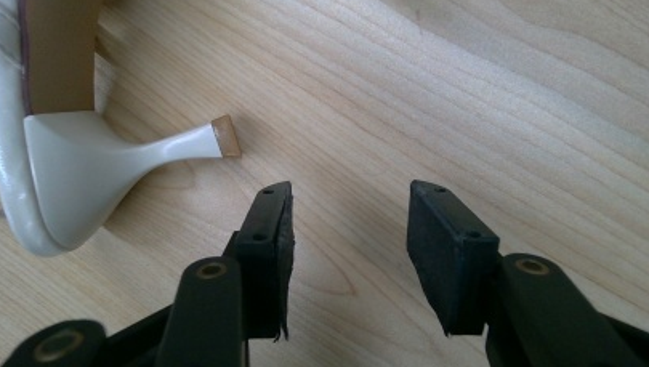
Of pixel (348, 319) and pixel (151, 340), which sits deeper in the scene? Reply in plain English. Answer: Of the pair pixel (348, 319) and pixel (151, 340), the one farther out is pixel (348, 319).
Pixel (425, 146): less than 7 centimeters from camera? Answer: no
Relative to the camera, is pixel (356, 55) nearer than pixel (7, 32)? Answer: no
